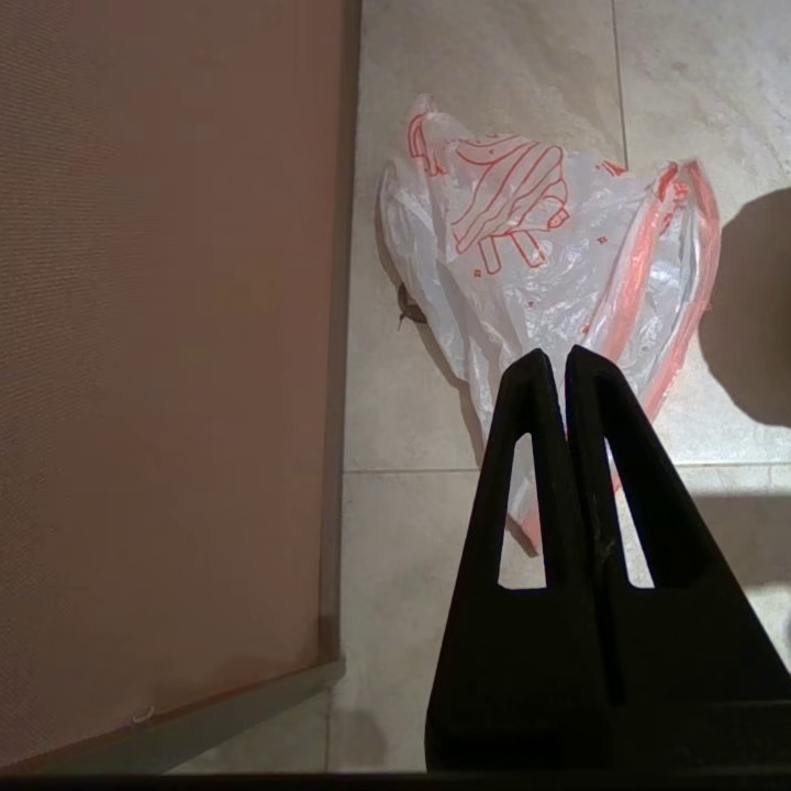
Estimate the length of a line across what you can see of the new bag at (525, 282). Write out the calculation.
Actual size ≈ 31.8 cm
Edges: (387, 249), (697, 324)
Size in pixels = √((697 − 387)² + (324 − 249)²) = 319 px
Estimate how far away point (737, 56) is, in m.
0.90
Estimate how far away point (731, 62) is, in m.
0.90
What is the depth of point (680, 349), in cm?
72.4
